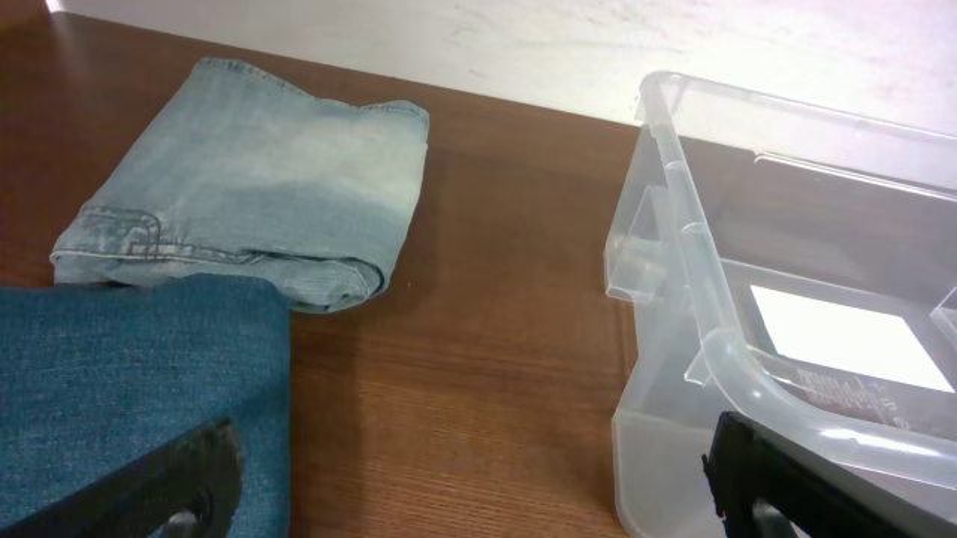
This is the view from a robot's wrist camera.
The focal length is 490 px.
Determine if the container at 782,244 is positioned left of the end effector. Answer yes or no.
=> no
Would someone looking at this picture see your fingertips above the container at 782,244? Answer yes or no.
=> no
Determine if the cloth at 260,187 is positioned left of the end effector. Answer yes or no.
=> yes
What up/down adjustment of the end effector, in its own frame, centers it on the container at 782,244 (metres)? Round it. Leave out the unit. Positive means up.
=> -0.08
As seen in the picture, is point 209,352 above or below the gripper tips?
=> above
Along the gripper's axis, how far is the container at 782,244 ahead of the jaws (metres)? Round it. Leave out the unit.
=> 0.29
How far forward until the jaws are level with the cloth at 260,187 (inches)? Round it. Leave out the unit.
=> 9
